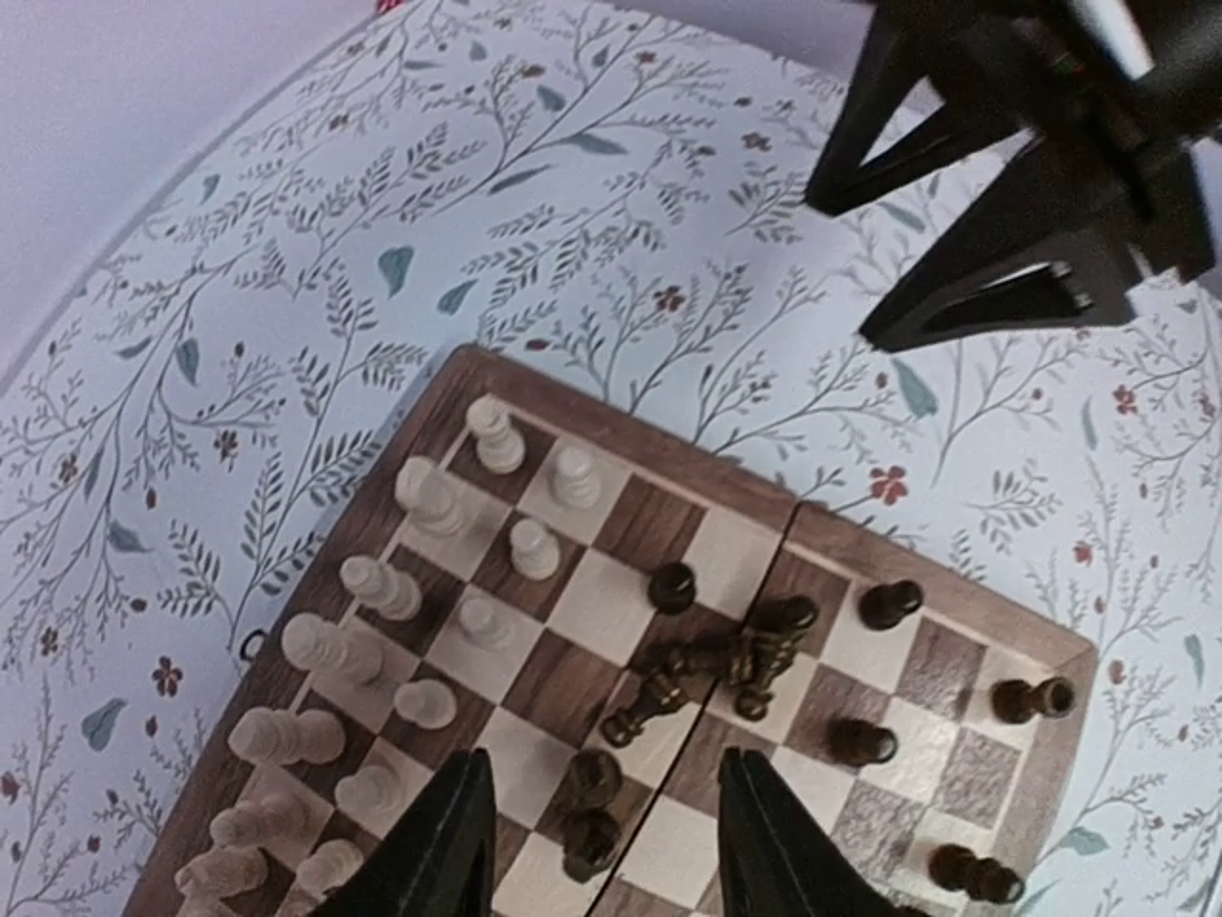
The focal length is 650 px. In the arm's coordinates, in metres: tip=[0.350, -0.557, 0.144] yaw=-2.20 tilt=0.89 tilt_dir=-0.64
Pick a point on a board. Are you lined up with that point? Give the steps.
Board: at (673, 505)
Going straight down, the gripper lands at: (607, 759)
Error right in the picture: about 0.023 m
Error up in the picture: about 0.084 m
Picture right, in the arm's axes = (cos(yaw), sin(yaw)) = (cos(-2.20), sin(-2.20)) = (-0.589, -0.808)
Picture up, in the arm's axes = (-sin(yaw), cos(yaw)) = (0.808, -0.589)
Move = error right * picture right + error up * picture up = 0.023 * (-0.589, -0.808) + 0.084 * (0.808, -0.589) = (0.054, -0.068) m
Goal = tip + move = (0.350, -0.557) + (0.054, -0.068) = (0.404, -0.625) m
Length of the move = sqrt(0.054^2 + (-0.068)^2) = 0.087 m
Lined up (within 0.02 m)? 0.087 >= 0.02, so no
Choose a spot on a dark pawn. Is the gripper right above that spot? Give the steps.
Dark pawn: at (884, 606)
Going straight down, the gripper lands at: (607, 759)
Error right in the picture: about 0.089 m
Error up in the picture: about 0.043 m
Picture right, in the arm's axes = (cos(yaw), sin(yaw)) = (cos(-2.20), sin(-2.20)) = (-0.589, -0.808)
Picture up, in the arm's axes = (-sin(yaw), cos(yaw)) = (0.808, -0.589)
Move = error right * picture right + error up * picture up = 0.089 * (-0.589, -0.808) + 0.043 * (0.808, -0.589) = (-0.018, -0.097) m
Goal = tip + move = (0.350, -0.557) + (-0.018, -0.097) = (0.332, -0.654) m
Length of the move = sqrt((-0.018)^2 + (-0.097)^2) = 0.099 m
Lined up (within 0.02 m)? 0.099 >= 0.02, so no
